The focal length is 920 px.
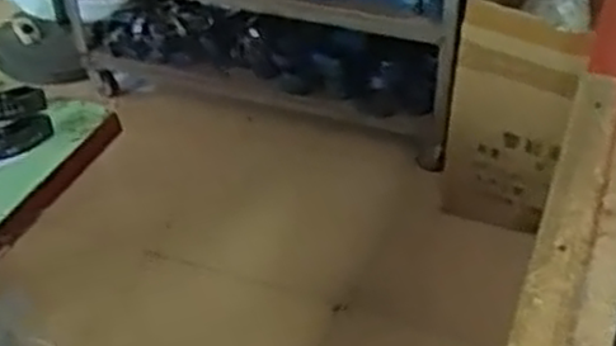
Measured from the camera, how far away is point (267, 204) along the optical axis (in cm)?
230.6

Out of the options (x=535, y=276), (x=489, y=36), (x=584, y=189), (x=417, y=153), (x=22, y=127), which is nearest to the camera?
(x=535, y=276)

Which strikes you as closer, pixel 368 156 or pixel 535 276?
pixel 535 276

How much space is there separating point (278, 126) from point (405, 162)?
0.35 metres

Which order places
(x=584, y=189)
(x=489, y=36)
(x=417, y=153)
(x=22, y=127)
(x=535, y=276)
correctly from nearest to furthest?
(x=535, y=276) < (x=584, y=189) < (x=22, y=127) < (x=489, y=36) < (x=417, y=153)

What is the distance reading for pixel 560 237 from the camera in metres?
0.70

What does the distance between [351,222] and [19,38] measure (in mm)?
1033

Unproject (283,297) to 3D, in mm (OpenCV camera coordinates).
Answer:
(-52, 270, 1984)

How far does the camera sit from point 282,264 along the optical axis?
2223 mm

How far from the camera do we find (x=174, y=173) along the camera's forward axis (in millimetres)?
2330

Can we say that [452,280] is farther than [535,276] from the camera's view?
Yes

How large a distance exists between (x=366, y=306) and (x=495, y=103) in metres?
0.55

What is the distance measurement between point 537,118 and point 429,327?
0.53 metres

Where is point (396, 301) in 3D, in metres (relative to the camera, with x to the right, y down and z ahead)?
(0.204, 0.295, 2.097)

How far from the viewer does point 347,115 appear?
237.6 cm

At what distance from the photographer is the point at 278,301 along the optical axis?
194.7 cm

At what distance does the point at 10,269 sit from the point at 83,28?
768 mm

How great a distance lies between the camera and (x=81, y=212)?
2.24m

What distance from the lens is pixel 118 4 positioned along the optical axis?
246.7 cm

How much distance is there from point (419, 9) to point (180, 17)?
62.9cm

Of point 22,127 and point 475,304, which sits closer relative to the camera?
point 22,127

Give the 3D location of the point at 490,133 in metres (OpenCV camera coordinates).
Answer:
(0.428, -0.092, 2.142)

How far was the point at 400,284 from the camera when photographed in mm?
2119
